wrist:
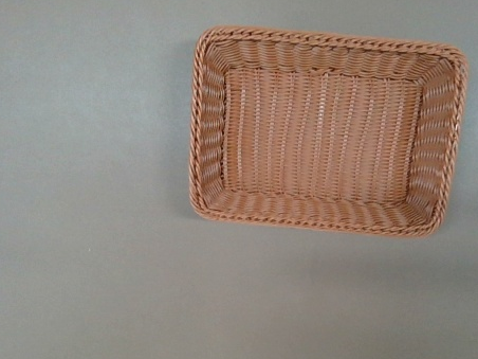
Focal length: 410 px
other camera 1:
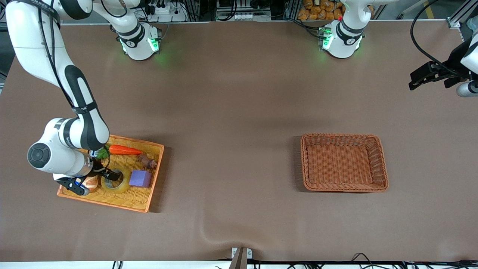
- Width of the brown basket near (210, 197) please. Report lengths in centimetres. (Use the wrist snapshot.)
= 34.4
